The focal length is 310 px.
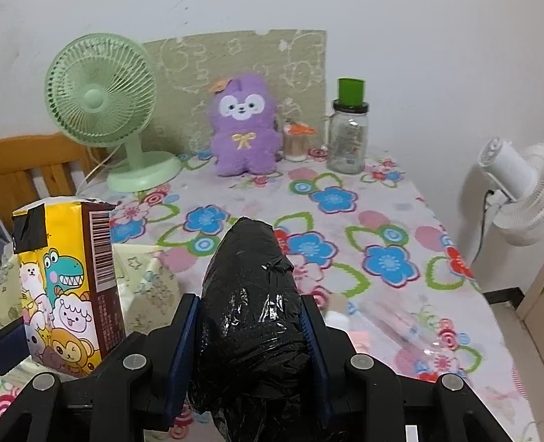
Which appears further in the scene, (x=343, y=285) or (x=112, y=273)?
(x=343, y=285)

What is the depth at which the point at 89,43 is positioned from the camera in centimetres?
37.5

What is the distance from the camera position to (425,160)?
74.3 centimetres

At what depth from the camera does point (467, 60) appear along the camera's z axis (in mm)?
581

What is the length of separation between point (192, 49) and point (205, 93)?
10.8 cm

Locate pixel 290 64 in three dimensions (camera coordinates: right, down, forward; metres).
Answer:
(0.045, -0.344, 0.616)

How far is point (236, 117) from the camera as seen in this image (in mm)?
577

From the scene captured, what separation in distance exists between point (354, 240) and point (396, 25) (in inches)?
20.10

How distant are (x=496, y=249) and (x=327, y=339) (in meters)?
1.208

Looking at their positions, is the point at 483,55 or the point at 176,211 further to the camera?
the point at 483,55

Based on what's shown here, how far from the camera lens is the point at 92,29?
20.74 inches

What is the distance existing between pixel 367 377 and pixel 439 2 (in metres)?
0.796

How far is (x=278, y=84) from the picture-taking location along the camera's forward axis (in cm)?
64.2

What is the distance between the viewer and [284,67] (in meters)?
0.620

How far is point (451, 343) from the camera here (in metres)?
0.280

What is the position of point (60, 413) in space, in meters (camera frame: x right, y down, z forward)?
(-0.053, 0.050, 0.053)

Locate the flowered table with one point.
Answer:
(390, 233)
